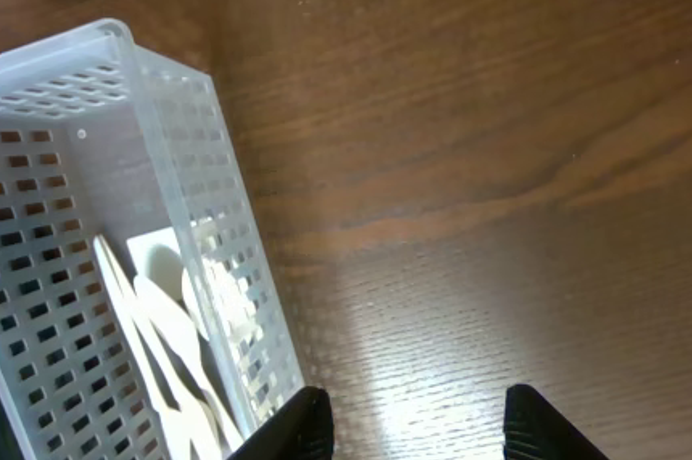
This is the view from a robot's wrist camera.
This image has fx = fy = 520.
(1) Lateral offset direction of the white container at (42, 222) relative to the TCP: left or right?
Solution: left
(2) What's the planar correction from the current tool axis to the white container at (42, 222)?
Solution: 8.1 inches left / 1.7 inches down
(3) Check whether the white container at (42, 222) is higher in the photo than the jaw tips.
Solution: yes
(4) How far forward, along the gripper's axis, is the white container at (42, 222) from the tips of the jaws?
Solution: 7.6 inches
